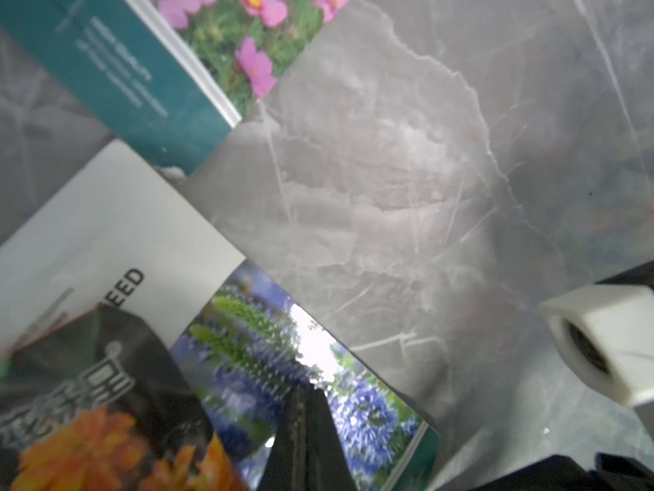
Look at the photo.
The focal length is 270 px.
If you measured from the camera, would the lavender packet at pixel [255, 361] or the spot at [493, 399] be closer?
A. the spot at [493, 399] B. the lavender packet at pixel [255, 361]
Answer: B
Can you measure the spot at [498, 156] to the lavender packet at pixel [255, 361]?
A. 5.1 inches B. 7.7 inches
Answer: A
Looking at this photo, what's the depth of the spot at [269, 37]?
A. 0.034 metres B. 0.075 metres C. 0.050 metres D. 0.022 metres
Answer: B
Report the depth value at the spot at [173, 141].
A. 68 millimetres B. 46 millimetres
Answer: A
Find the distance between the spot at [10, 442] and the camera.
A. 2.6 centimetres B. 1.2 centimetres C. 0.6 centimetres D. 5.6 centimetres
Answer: D
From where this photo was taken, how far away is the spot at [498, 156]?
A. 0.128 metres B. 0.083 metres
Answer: A
